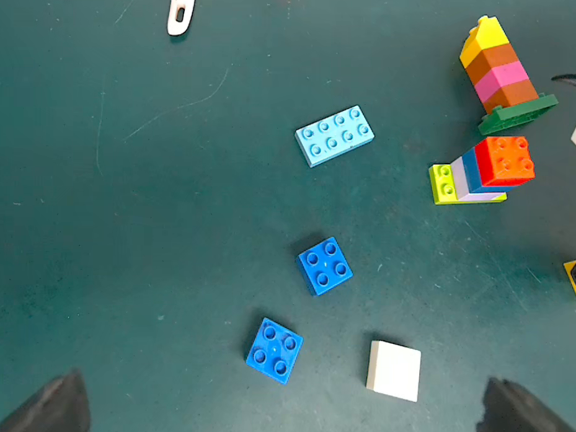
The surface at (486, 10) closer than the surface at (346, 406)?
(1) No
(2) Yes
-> (1) No
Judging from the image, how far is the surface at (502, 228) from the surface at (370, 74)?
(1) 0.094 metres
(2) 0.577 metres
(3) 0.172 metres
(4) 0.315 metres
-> (3) 0.172 metres
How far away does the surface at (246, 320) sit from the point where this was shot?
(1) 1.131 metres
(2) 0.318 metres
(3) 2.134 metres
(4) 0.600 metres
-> (2) 0.318 metres
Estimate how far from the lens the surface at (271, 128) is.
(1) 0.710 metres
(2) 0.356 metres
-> (2) 0.356 metres
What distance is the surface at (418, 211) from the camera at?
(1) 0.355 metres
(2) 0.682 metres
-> (1) 0.355 metres
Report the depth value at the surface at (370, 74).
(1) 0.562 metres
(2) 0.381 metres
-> (2) 0.381 metres
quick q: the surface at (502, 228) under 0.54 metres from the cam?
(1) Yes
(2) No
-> (1) Yes
